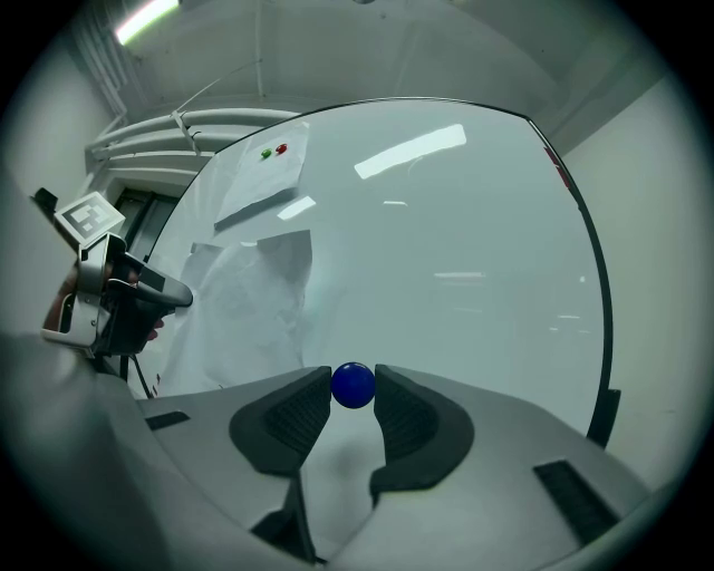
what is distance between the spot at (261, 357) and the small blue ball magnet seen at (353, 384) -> 0.114m
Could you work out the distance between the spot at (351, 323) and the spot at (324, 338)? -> 0.029m
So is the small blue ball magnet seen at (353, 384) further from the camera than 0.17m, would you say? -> nope
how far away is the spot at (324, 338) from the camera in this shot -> 0.148m
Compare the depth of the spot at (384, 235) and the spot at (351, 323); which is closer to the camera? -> the spot at (351, 323)
